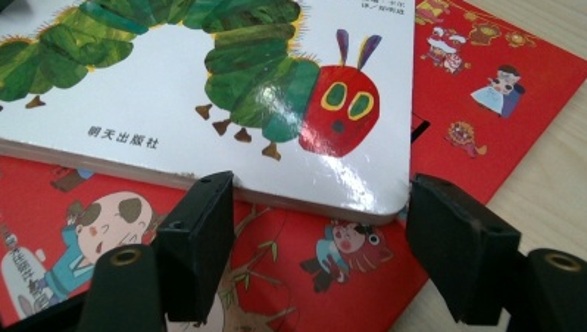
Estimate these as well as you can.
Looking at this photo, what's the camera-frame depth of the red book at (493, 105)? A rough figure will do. 14 cm
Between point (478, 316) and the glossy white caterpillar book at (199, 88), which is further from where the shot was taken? The glossy white caterpillar book at (199, 88)
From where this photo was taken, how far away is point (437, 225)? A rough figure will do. 8 cm
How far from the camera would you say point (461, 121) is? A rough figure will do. 13 cm
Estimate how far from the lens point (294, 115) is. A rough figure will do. 10 cm
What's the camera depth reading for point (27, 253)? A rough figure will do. 10 cm
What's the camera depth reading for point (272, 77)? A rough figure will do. 12 cm
